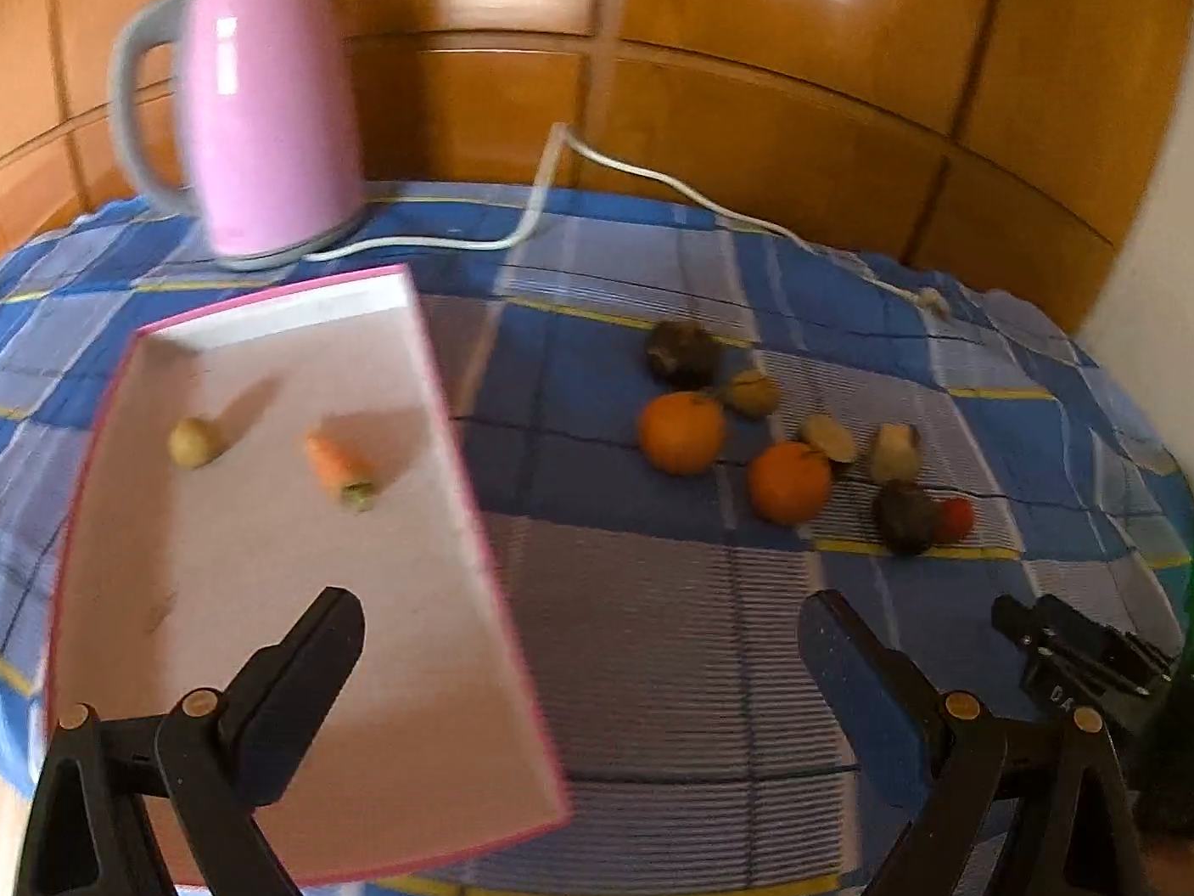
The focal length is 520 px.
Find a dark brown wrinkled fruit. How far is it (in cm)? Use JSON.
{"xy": [680, 349], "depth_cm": 28.7}
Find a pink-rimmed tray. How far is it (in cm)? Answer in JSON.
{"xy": [430, 763], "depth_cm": 14.3}
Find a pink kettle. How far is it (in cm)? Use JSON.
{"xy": [266, 126], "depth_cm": 26.9}
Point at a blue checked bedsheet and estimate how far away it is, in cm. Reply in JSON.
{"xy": [727, 820], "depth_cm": 13.8}
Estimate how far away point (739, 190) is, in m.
0.475
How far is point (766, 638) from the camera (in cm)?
19.3
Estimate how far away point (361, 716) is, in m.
0.150
